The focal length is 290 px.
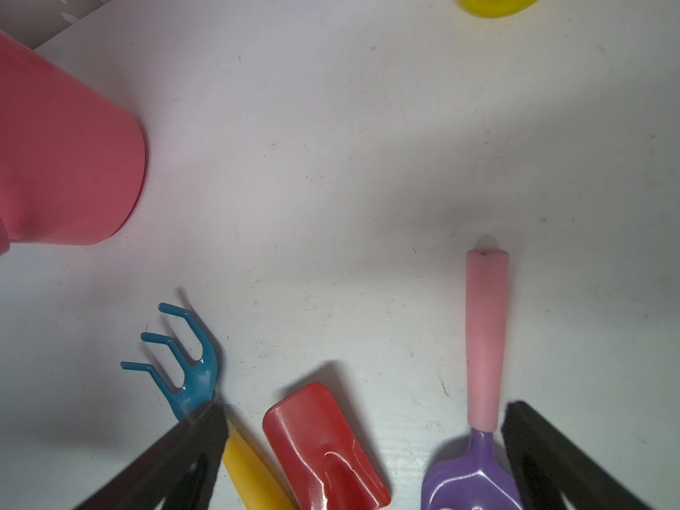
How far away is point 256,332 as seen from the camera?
25.9 cm

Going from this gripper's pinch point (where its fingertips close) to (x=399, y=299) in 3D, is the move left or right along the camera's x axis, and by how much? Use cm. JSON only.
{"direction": "right", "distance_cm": 3.6}

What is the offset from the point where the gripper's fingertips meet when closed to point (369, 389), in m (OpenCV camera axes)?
(0.014, 0.044, 0.117)

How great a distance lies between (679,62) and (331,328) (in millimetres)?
279

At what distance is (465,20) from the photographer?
0.696 feet

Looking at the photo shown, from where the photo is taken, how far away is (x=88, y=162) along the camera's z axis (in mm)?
287

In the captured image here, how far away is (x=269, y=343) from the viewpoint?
0.25m

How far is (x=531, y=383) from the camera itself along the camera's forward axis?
171 mm

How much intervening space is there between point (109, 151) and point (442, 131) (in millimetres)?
316

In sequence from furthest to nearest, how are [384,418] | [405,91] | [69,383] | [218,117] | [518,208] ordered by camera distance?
[69,383] > [218,117] > [405,91] > [384,418] > [518,208]

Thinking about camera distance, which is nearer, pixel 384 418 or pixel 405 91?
pixel 384 418

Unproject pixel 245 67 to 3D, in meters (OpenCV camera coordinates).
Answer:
(-0.095, -0.179, 0.300)

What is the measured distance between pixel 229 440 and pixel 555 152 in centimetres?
31.3

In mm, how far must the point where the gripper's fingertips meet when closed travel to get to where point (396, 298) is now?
122

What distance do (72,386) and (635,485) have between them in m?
0.51

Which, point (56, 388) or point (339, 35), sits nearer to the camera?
point (339, 35)

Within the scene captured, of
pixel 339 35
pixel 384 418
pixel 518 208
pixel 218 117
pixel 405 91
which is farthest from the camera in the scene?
pixel 218 117

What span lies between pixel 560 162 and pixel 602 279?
7.4 centimetres

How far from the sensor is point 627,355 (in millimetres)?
152

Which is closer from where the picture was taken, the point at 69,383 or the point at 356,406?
the point at 356,406

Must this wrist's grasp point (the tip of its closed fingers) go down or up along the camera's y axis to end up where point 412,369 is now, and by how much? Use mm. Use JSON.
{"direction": "down", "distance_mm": 26}

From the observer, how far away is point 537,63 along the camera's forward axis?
188 mm

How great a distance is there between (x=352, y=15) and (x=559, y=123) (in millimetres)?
195

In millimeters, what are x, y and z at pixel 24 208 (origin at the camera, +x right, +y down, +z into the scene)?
(-262, -36, 264)

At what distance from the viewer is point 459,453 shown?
0.602ft

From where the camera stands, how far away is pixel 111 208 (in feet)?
1.05

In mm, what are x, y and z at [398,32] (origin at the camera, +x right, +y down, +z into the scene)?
(50, -174, 234)
